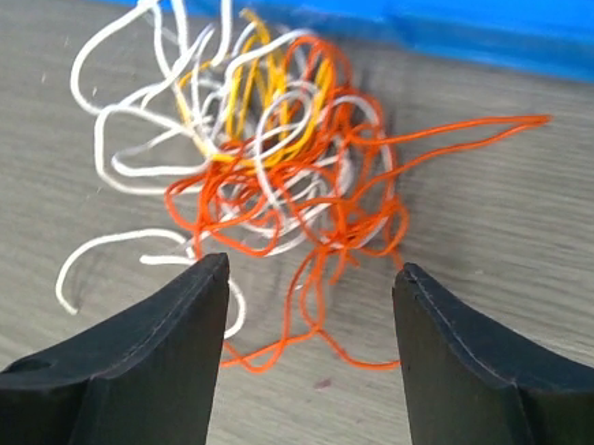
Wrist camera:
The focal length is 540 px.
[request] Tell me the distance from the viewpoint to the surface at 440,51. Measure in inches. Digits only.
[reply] 7.2
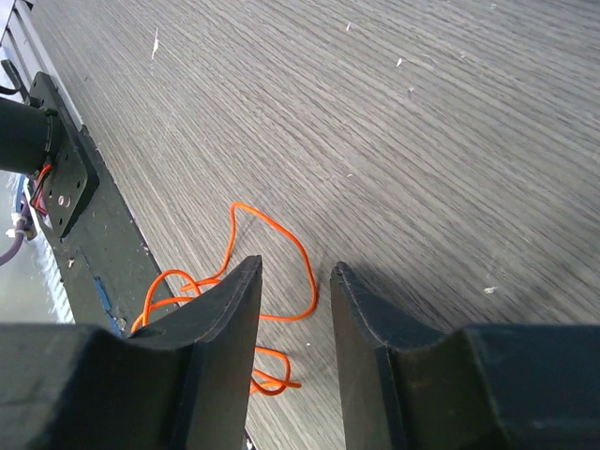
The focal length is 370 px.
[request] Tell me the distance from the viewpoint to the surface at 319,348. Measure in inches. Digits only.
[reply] 6.1
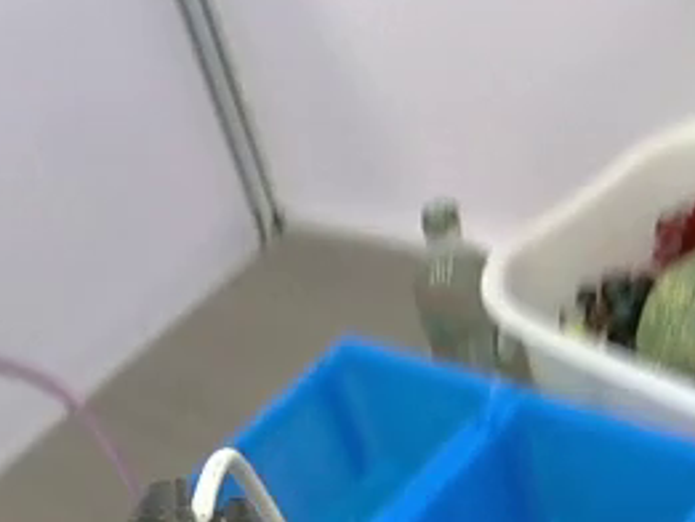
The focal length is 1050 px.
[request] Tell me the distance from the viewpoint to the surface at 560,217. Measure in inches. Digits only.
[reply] 31.0
